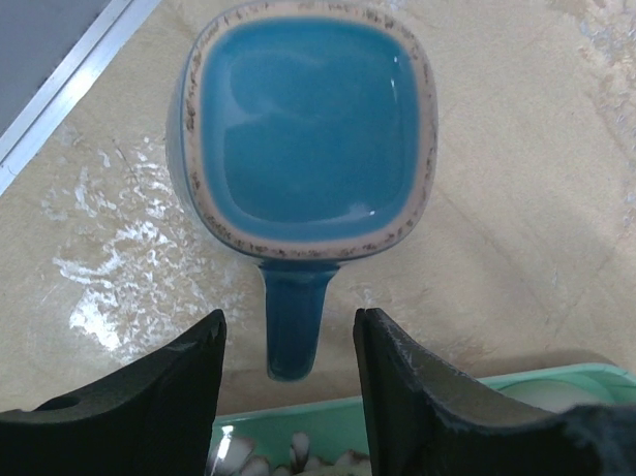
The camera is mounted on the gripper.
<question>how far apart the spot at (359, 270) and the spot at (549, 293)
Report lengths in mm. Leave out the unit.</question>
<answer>94</answer>
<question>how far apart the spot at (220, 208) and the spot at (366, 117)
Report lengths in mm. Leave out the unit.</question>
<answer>33</answer>
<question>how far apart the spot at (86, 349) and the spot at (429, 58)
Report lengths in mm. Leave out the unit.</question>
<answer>192</answer>
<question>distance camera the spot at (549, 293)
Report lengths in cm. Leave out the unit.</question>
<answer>21.0</answer>
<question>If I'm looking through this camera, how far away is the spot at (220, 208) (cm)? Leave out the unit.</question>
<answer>8.5</answer>
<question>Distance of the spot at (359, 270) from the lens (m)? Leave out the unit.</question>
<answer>0.198</answer>
